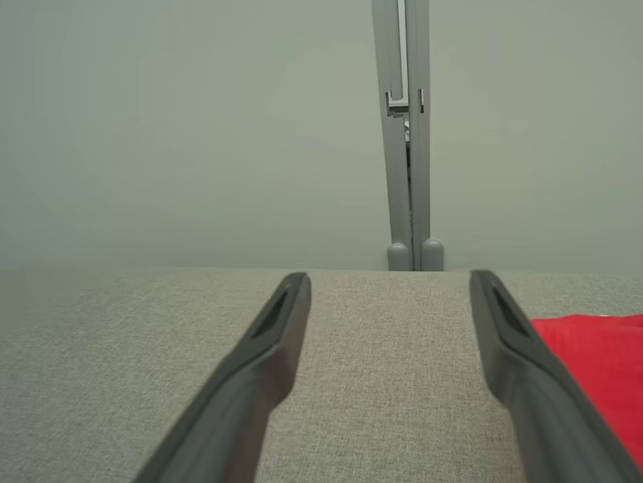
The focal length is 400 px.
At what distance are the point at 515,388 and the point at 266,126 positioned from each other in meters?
0.482

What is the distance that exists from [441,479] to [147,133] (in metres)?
0.541

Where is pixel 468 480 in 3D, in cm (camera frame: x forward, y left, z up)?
(20.9, -8.0, -13.2)

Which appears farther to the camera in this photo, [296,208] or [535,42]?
[296,208]

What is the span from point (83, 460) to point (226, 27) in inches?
16.91

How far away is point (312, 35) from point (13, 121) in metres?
0.482

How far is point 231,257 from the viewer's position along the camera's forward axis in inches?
24.90

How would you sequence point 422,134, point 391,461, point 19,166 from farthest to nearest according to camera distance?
1. point 19,166
2. point 422,134
3. point 391,461

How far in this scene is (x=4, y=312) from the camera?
1.450 ft

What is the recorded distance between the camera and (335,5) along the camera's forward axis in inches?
16.55

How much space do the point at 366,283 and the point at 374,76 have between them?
230mm

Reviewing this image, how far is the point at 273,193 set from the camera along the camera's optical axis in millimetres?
557

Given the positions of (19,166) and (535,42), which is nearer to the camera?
(535,42)

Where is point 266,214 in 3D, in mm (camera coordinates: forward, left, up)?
(577, 74, 38)

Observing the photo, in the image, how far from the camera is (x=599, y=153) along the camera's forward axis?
0.419 metres

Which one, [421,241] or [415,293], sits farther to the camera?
[421,241]

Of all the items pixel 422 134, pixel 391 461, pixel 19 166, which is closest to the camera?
pixel 391 461

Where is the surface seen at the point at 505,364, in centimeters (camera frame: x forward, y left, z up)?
(7.7, -3.7, -2.5)

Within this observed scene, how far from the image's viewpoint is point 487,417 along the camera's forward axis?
23.9cm

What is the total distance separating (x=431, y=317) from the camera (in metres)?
0.332

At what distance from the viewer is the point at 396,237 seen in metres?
0.536

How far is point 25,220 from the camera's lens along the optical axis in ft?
2.490

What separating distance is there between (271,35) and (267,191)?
0.623 ft
